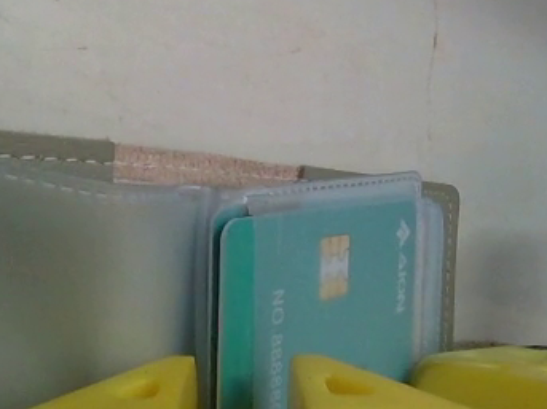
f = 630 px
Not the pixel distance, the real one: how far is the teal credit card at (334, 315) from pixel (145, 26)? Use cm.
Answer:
about 6.1 cm
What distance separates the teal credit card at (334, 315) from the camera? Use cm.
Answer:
about 11.6 cm
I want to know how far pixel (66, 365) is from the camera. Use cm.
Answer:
about 8.5 cm
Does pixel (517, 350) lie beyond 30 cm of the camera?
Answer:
nope
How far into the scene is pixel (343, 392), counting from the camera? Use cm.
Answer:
about 8.3 cm
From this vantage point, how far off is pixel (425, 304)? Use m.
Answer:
about 0.151 m
